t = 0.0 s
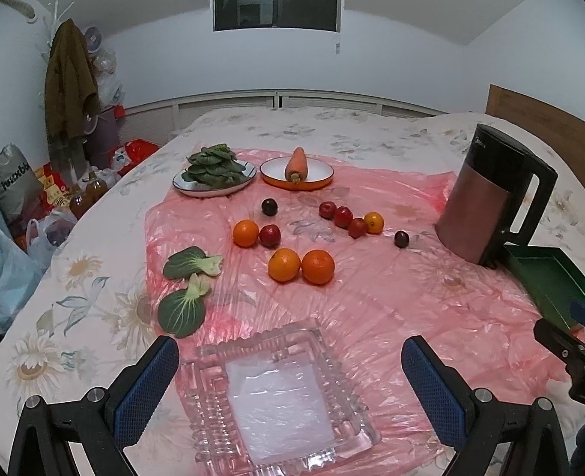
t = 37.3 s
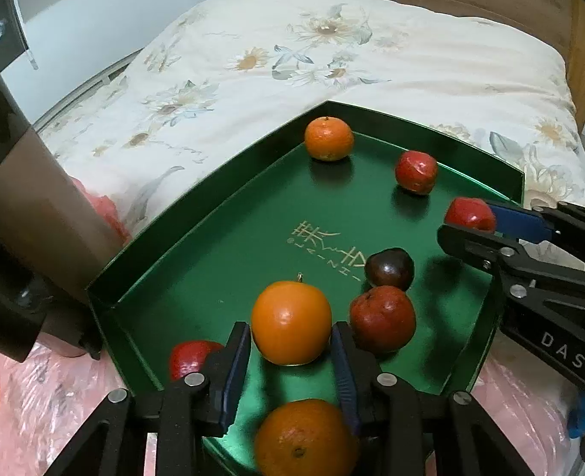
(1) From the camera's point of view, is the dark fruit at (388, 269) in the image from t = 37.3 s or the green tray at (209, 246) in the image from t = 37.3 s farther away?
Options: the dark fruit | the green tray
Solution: the green tray
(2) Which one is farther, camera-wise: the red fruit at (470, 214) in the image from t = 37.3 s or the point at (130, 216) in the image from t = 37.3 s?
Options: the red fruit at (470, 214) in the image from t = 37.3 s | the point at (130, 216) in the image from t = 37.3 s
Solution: the point at (130, 216) in the image from t = 37.3 s
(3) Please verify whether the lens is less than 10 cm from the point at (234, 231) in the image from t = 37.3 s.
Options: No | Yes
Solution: No
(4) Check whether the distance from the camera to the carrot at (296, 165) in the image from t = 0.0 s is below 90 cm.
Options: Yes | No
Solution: Yes
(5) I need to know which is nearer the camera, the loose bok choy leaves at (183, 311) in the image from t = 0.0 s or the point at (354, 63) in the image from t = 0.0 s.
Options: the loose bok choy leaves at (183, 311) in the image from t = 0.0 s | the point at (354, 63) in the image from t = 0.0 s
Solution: the loose bok choy leaves at (183, 311) in the image from t = 0.0 s
